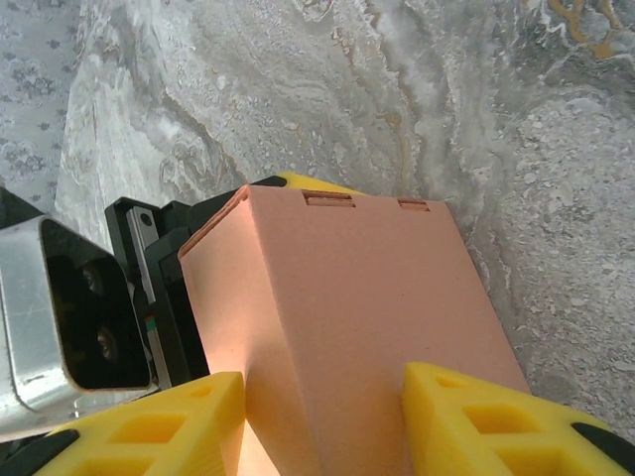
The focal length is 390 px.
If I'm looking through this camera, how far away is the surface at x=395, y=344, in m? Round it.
approx. 0.10 m

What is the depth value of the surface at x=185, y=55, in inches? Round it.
approx. 12 in

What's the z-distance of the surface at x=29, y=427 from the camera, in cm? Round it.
approx. 8 cm

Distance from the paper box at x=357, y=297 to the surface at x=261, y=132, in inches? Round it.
approx. 7 in

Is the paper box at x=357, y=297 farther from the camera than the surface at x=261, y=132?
no

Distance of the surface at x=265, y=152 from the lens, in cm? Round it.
approx. 24 cm

